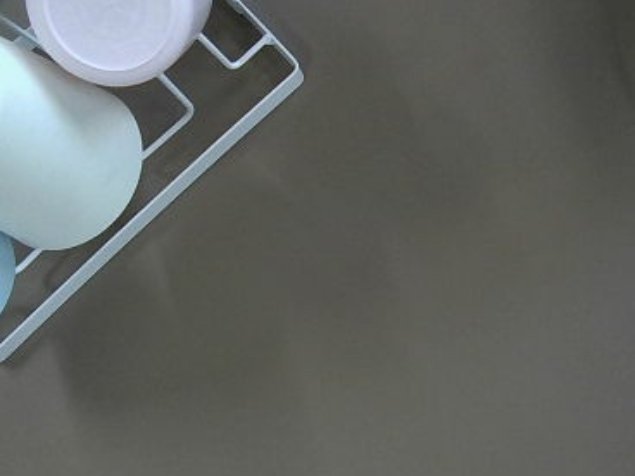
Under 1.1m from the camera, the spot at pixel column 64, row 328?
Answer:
Yes.
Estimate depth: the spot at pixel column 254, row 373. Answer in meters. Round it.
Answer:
Around 0.41m.
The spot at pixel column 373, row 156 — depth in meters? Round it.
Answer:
0.42m, roughly.
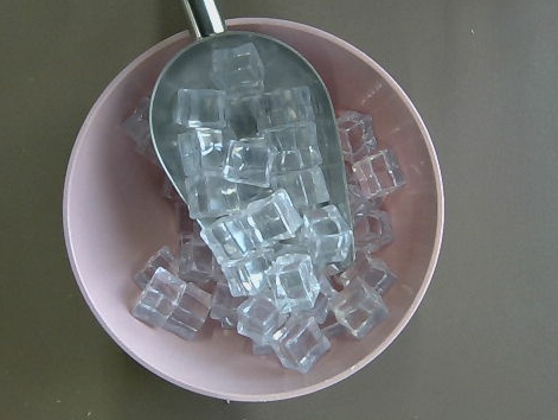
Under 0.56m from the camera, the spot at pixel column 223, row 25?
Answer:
Yes.
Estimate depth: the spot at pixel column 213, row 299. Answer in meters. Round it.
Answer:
Around 0.33m.
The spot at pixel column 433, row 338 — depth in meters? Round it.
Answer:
0.38m, roughly.
